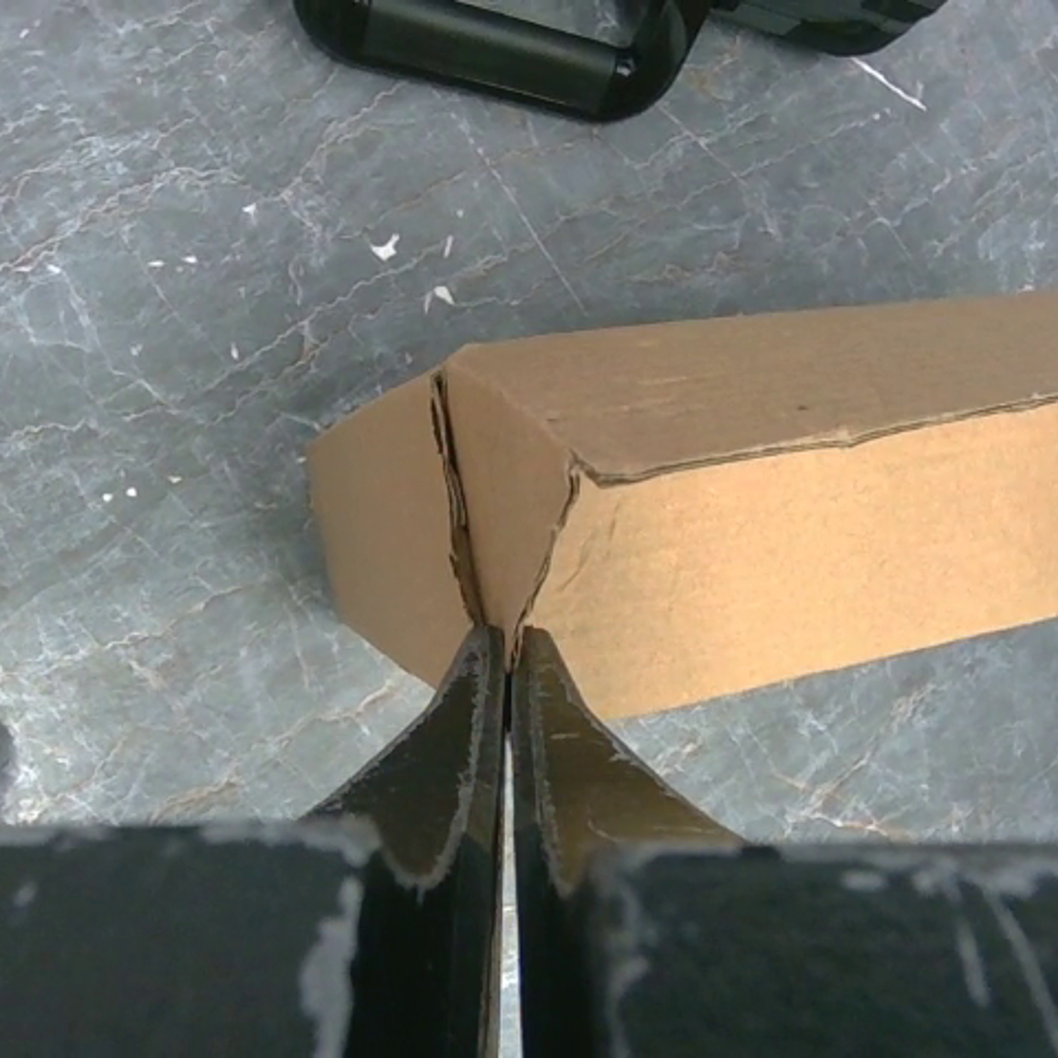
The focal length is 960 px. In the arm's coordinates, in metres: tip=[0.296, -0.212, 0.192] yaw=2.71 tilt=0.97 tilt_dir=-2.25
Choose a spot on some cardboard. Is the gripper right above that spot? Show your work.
Cardboard: at (776, 497)
Spot straight below the gripper: (415, 631)
Error right in the picture ≈ 0.042 m
Error up in the picture ≈ 0.025 m
Picture right, in the arm's axes = (cos(yaw), sin(yaw)) = (cos(2.71), sin(2.71)) = (-0.908, 0.418)
Picture up, in the arm's axes = (-sin(yaw), cos(yaw)) = (-0.418, -0.908)
Move = error right * picture right + error up * picture up = 0.042 * (-0.908, 0.418) + 0.025 * (-0.418, -0.908) = (-0.049, -0.005) m
New position = tip + move = (0.296, -0.212) + (-0.049, -0.005) = (0.247, -0.217) m
Distance to move = sqrt((-0.049)^2 + (-0.005)^2) = 0.049 m
Lined up (within 0.02 m)? 0.049 >= 0.02, so no
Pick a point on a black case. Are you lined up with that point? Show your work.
Black case: at (457, 60)
Spot straight below the gripper: (415, 631)
Error right in the picture ≈ 0.036 m
Error up in the picture ≈ 0.186 m
Picture right, in the arm's axes = (cos(yaw), sin(yaw)) = (cos(2.71), sin(2.71)) = (-0.908, 0.418)
Picture up, in the arm's axes = (-sin(yaw), cos(yaw)) = (-0.418, -0.908)
Move = error right * picture right + error up * picture up = 0.036 * (-0.908, 0.418) + 0.186 * (-0.418, -0.908) = (-0.110, -0.154) m
New position = tip + move = (0.296, -0.212) + (-0.110, -0.154) = (0.186, -0.366) m
Distance to move = sqrt((-0.110)^2 + (-0.154)^2) = 0.189 m
Lined up (within 0.02 m)? 0.189 >= 0.02, so no
